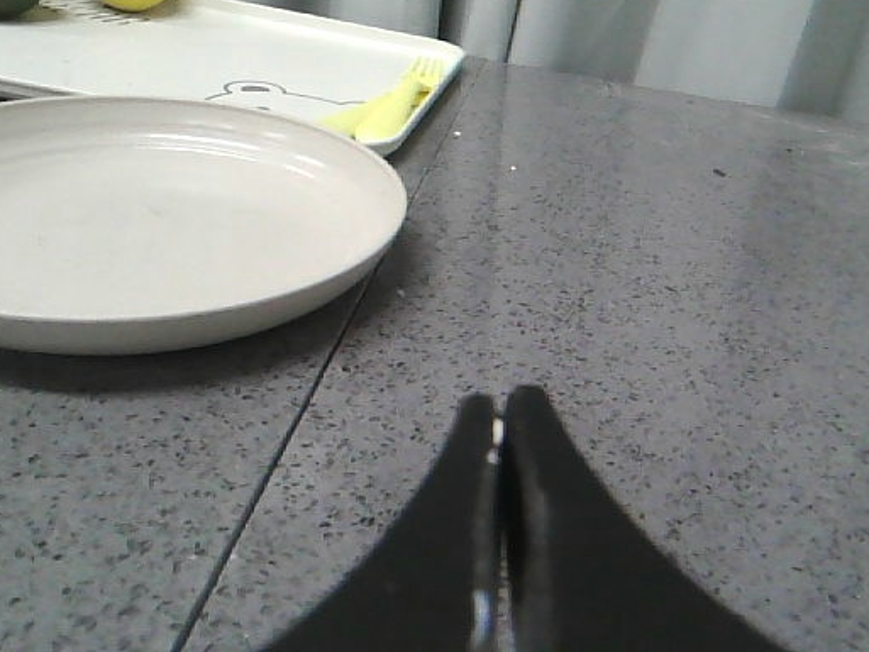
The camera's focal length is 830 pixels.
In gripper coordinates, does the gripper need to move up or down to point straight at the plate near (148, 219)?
down
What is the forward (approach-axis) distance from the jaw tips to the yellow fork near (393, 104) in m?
0.378
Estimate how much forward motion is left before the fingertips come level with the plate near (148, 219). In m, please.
0.216
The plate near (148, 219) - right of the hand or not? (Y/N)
N
